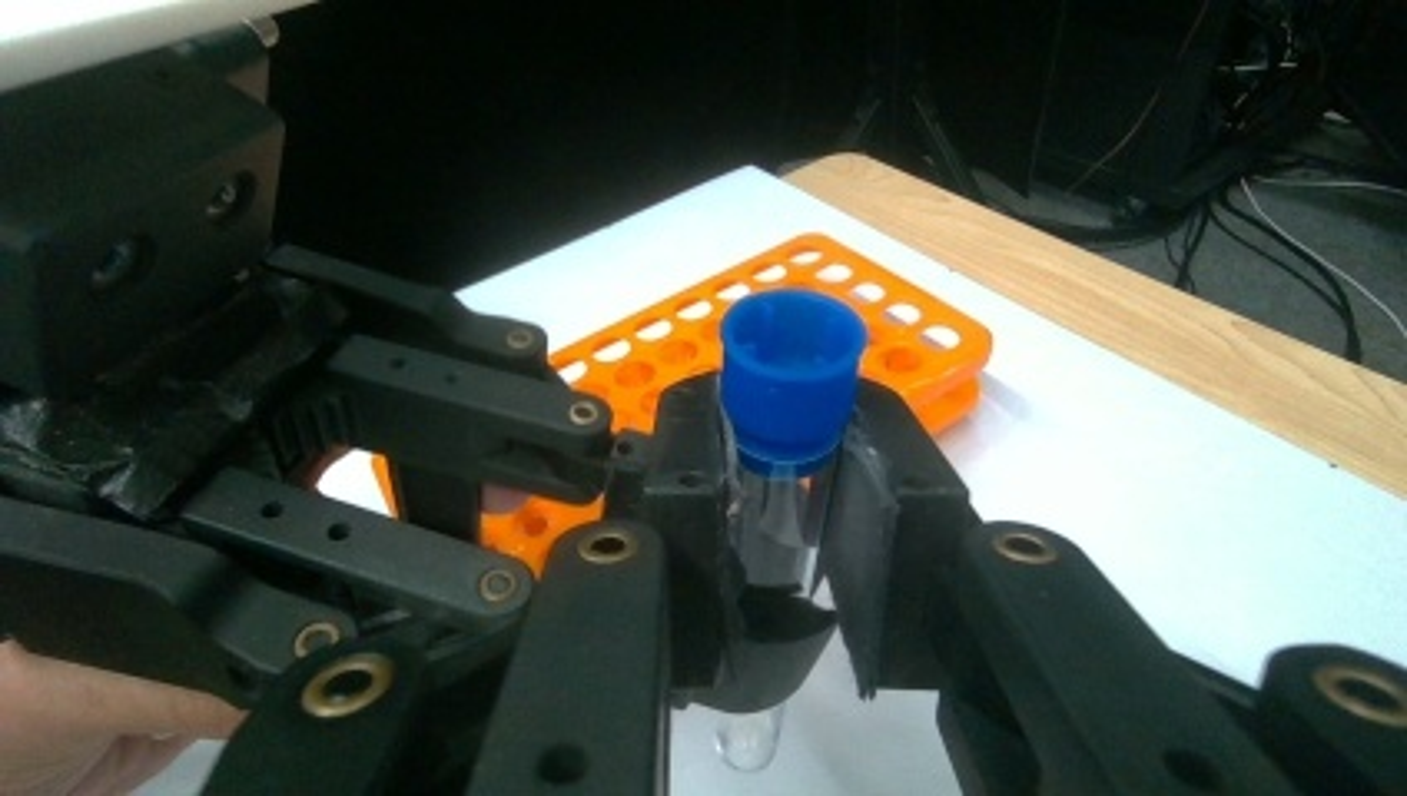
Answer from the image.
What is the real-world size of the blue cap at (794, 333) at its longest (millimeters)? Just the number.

18

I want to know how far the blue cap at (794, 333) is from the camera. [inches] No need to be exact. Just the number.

3

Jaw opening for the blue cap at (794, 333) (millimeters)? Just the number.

13

